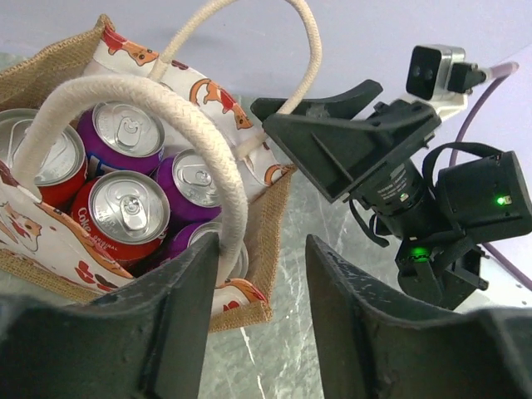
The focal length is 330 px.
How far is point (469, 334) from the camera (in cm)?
4.0
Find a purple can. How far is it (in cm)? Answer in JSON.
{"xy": [122, 137], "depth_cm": 23.5}
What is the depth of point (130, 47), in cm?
23.5
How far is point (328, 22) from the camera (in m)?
0.44
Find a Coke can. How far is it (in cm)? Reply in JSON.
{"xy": [122, 208], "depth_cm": 21.3}
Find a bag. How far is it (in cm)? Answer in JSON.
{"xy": [22, 83], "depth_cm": 18.3}
